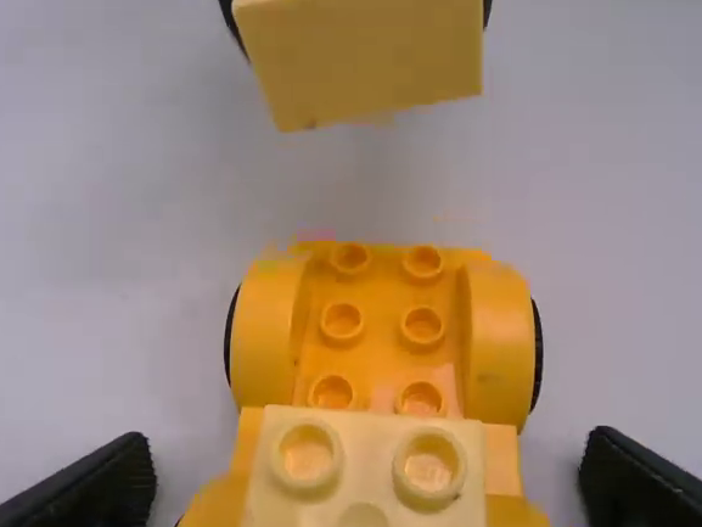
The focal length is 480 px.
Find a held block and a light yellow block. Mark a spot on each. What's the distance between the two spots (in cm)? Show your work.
Held block: pixel (361, 48), depth ~ 7.3 cm
Light yellow block: pixel (361, 481), depth ~ 6.5 cm
Offset across the image ~ 6.4 cm
Depth offset = 7.3 - 6.5 = 0.8 cm
Distance = sqrt(offset across the image**2 + depth offset**2) = sqrt(6.4**2 + 0.8**2) = 6.4 cm
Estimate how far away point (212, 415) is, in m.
0.11
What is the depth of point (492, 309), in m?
0.09
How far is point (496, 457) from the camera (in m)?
0.08
